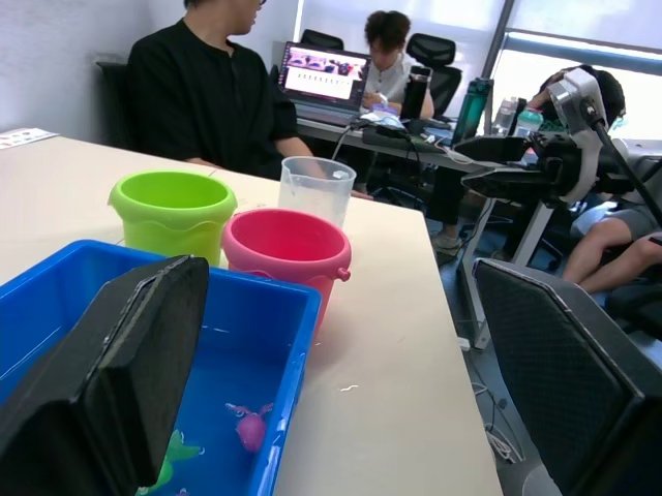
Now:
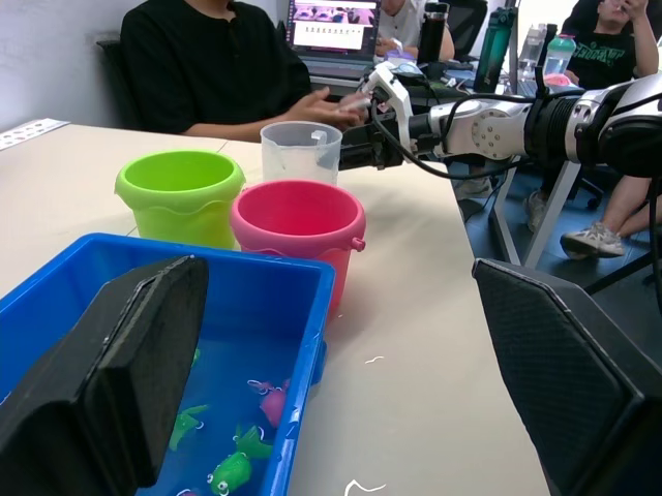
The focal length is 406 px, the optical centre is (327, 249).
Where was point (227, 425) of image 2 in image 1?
[205, 438]
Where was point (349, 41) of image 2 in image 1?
[338, 91]
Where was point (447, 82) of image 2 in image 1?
[426, 138]
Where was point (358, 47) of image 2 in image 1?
[346, 97]
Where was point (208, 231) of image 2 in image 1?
[197, 251]
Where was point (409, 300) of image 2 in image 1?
[384, 334]
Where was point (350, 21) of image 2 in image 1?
[340, 73]
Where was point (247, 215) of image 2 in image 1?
[239, 237]
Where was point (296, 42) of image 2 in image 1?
[287, 86]
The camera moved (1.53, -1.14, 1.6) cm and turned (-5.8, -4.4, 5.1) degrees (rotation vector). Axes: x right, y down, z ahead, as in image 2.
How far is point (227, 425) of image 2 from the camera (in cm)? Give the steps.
In image 1: (205, 438)
Lens distortion: small
Without the rotation = (205, 438) rotated by (5.8, 4.4, -5.1) degrees = (257, 395)
Shift in x = 257 - 227 = 30 px
Pixels from centre = 257 - 327 = -70 px
Depth = (focal length · move right - pixels from centre · move ahead) / shift = (406 · 1.53 - (-70) · 1.6) / 30 = (621.18 - (-112)) / 30 = 733.18 / 30 = 24.4 cm
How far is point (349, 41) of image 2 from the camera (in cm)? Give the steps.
In image 1: (338, 91)
Lens distortion: small
Without the rotation = (338, 91) rotated by (5.8, 4.4, -5.1) degrees = (354, 39)
Shift in x = 354 - 349 = 5 px, too small to triangulate
Depth by eye ≈ 127.5 cm
